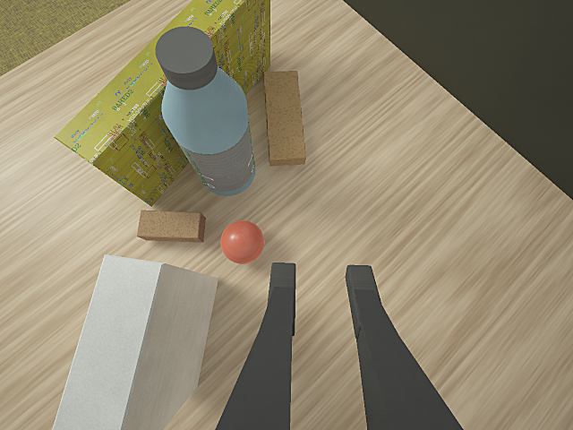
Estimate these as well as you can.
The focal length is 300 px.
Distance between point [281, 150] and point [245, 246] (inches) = 4.2
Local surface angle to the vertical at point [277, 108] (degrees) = 90
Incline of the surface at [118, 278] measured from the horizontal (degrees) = 0
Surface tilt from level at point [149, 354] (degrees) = 90
